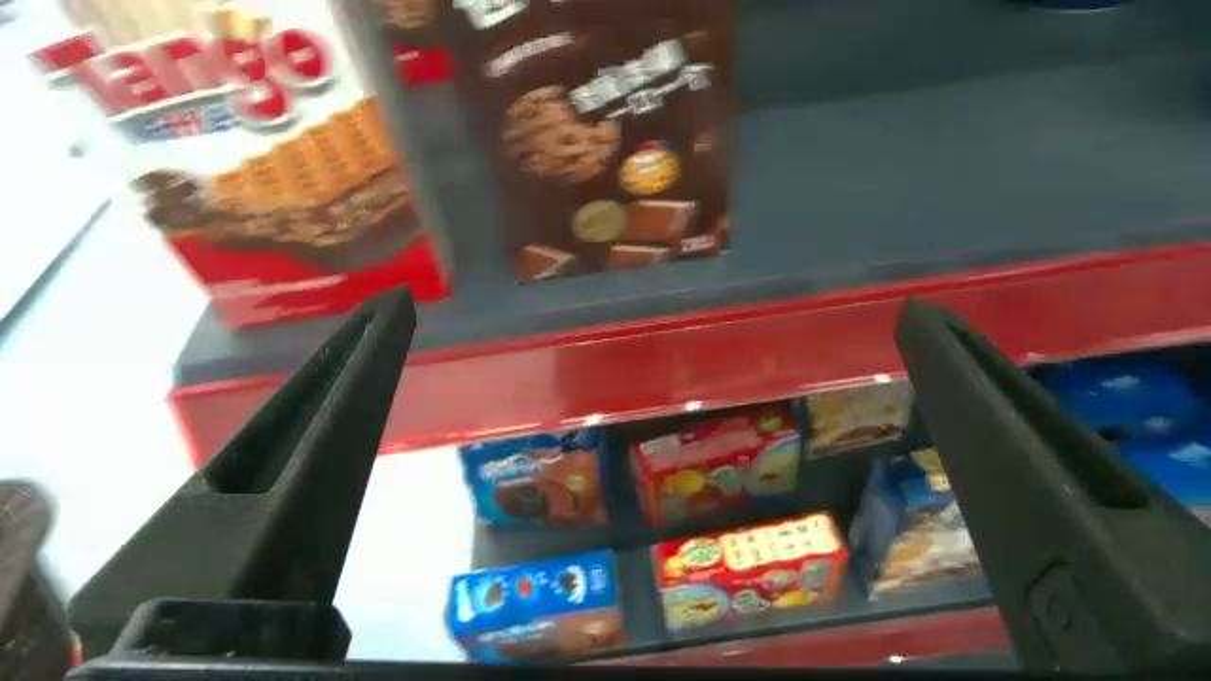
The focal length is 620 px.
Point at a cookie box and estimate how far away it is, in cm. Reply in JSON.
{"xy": [759, 568], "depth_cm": 49.0}
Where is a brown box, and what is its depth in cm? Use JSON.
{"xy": [595, 76], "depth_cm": 19.7}
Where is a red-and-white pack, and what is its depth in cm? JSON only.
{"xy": [220, 82], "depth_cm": 18.7}
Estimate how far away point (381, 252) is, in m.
0.237
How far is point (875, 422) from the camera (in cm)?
60.4
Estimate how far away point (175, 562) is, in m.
0.068
